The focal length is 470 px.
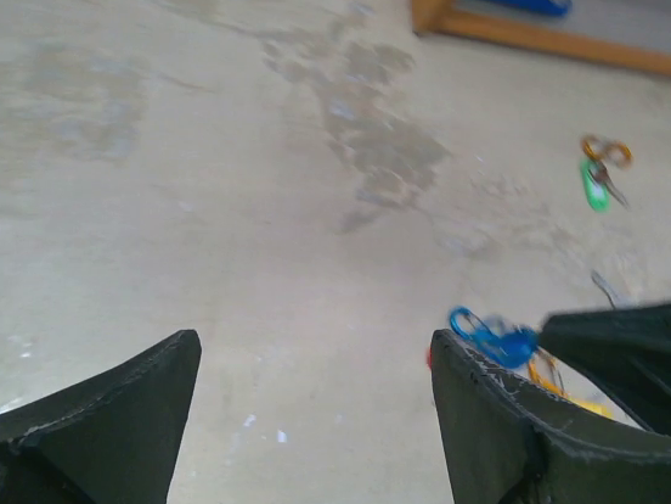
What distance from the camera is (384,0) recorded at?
1.337 feet

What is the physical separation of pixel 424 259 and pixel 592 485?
0.967ft

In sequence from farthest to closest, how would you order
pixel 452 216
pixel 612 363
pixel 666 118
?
1. pixel 666 118
2. pixel 452 216
3. pixel 612 363

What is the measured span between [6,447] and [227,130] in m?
0.29

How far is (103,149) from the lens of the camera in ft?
0.99

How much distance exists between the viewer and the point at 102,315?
27.5 centimetres

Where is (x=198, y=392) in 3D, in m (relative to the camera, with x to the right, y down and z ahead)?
(-0.081, 0.083, 0.278)

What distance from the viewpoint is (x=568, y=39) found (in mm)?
429

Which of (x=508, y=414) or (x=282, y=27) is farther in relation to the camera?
(x=282, y=27)

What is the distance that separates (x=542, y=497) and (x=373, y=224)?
0.921ft

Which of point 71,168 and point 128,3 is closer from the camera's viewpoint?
point 71,168

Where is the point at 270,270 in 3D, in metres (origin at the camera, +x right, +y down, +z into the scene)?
(-0.043, 0.012, 0.312)

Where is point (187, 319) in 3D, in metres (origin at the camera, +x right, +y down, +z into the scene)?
(-0.090, 0.041, 0.288)

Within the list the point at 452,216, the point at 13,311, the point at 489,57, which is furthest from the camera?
the point at 489,57

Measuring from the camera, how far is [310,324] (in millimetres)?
309

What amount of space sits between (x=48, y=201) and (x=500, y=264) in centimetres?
31.4

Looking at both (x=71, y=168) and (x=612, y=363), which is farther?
(x=71, y=168)

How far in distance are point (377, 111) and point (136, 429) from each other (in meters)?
0.32

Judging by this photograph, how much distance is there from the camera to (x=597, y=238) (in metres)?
0.40

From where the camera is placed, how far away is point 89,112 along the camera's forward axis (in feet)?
1.01

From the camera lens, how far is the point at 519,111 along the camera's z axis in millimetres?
416

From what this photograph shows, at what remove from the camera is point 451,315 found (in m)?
0.34

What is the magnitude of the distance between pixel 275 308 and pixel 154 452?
197 mm
